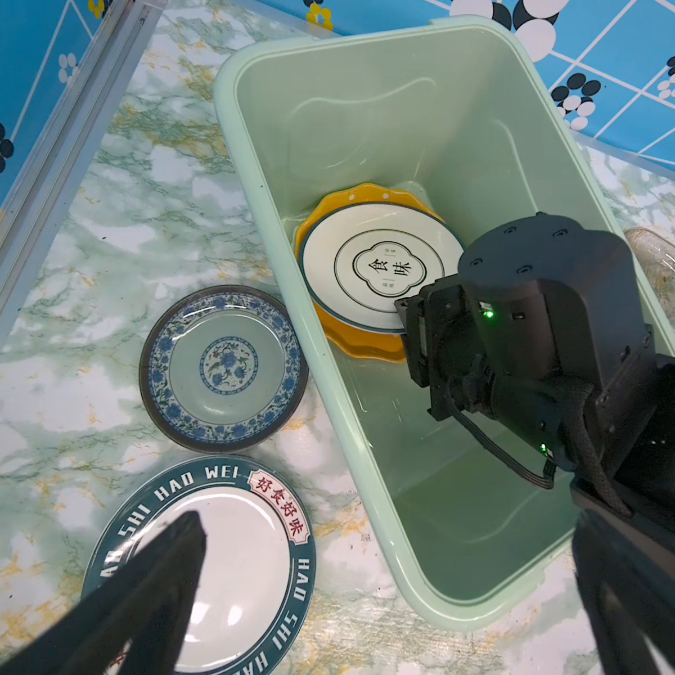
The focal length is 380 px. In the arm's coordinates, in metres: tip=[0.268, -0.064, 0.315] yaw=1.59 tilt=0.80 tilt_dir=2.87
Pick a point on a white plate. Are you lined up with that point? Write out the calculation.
White plate: at (379, 269)
Going straight down, the gripper lands at: (294, 462)
Gap right in the picture ≈ 0.080 m
Gap up in the picture ≈ 0.192 m
Picture right, in the arm's axes = (cos(yaw), sin(yaw)) = (cos(1.59), sin(1.59)) = (-0.019, 1.000)
Picture up, in the arm's axes = (-sin(yaw), cos(yaw)) = (-1.000, -0.019)
Move = gap right × picture right + gap up × picture up = 0.080 × (-0.019, 1.000) + 0.192 × (-1.000, -0.019) = (-0.194, 0.076) m
Goal = tip + move = (0.268, -0.064) + (-0.194, 0.076) = (0.074, 0.012) m
Length of the move = √((-0.194)² + 0.076²) = 0.208 m
Lined up (within 0.02 m)? 0.208 ≥ 0.02, so no
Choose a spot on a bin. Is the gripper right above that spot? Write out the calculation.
Bin: at (232, 100)
Going straight down, the gripper lands at: (294, 462)
Gap right in the picture ≈ -0.065 m
Gap up in the picture ≈ 0.216 m
Picture right, in the arm's axes = (cos(yaw), sin(yaw)) = (cos(1.59), sin(1.59)) = (-0.019, 1.000)
Picture up, in the arm's axes = (-sin(yaw), cos(yaw)) = (-1.000, -0.019)
Move = gap right × picture right + gap up × picture up = -0.065 × (-0.019, 1.000) + 0.216 × (-1.000, -0.019) = (-0.215, -0.069) m
Goal = tip + move = (0.268, -0.064) + (-0.215, -0.069) = (0.053, -0.133) m
Length of the move = √((-0.215)² + (-0.069)²) = 0.226 m
Lined up (within 0.02 m)? 0.226 ≥ 0.02, so no
